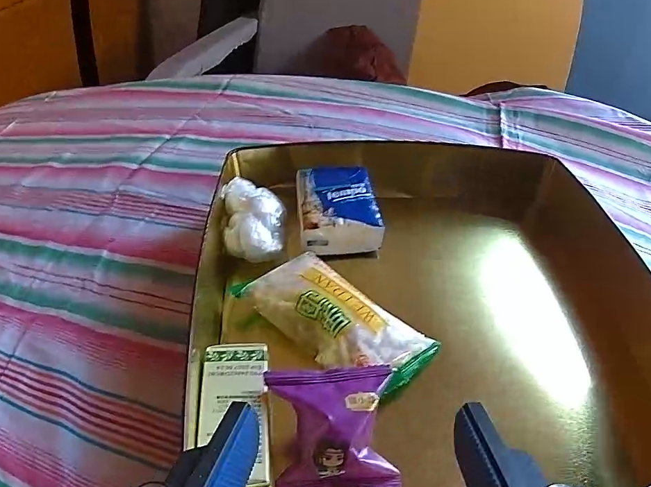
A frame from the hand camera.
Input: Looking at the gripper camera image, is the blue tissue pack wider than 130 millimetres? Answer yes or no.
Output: No
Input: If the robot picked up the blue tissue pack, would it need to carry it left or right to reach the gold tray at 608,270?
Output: right
